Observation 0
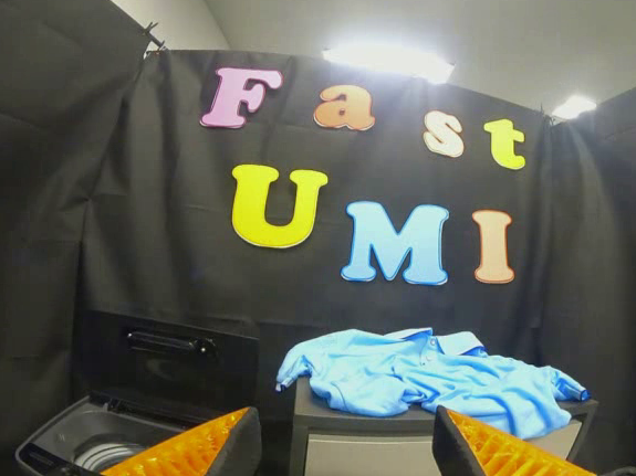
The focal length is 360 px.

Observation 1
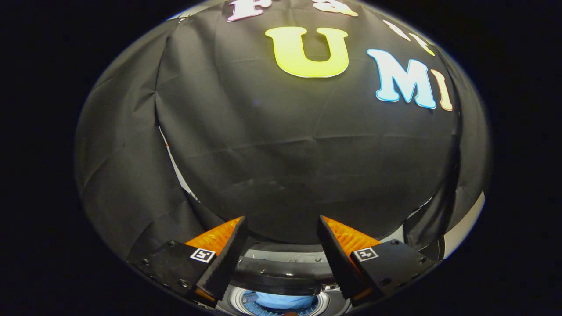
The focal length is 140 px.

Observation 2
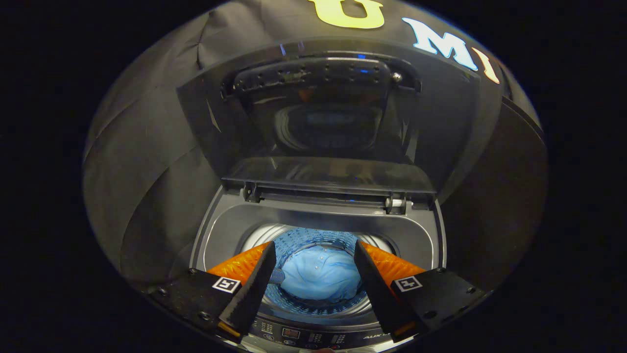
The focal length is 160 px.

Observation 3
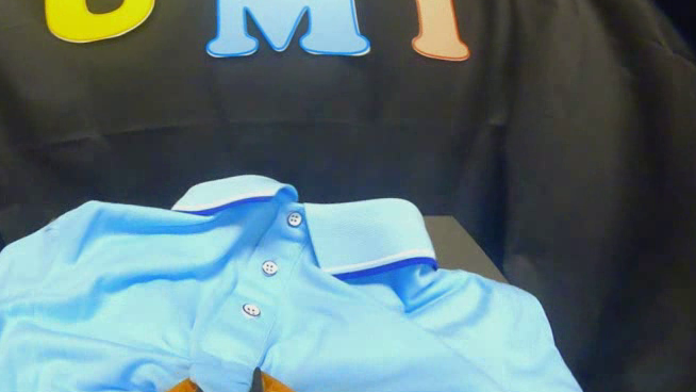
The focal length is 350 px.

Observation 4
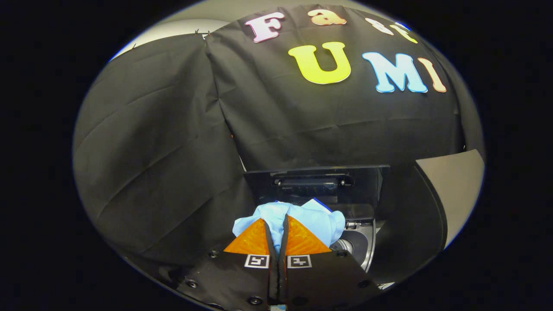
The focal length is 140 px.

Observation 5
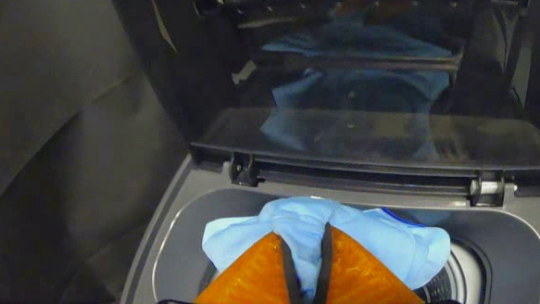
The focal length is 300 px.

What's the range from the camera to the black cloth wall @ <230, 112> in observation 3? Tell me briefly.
I'd estimate 2.5 ft.
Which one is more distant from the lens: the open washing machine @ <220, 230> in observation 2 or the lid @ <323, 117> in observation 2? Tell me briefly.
The open washing machine is more distant.
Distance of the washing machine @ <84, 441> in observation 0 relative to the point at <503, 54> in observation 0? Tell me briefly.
Somewhere around 11.9 ft.
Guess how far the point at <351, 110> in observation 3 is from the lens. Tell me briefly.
It's 2.7 ft away.
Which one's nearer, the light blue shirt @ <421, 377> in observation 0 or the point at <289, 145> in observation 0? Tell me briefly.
The light blue shirt @ <421, 377> in observation 0 is nearer the lens.
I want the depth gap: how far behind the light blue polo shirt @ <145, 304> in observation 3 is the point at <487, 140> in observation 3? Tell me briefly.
Close to 2.5 ft.
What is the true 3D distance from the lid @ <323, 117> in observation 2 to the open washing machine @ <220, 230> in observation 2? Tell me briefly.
Just about 0.8 ft.
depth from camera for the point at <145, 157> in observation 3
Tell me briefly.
Roughly 2.4 ft.
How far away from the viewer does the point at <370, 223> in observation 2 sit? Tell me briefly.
About 0.8 ft.
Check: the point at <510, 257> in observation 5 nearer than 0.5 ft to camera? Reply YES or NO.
NO
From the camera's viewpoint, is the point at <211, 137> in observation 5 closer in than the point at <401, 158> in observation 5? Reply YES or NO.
NO
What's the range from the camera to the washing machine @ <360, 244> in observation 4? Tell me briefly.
Its depth is about 1.0 ft.
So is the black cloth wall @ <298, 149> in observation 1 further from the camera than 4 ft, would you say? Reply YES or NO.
NO
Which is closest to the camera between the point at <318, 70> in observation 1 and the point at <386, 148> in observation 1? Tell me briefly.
The point at <318, 70> in observation 1, I think.
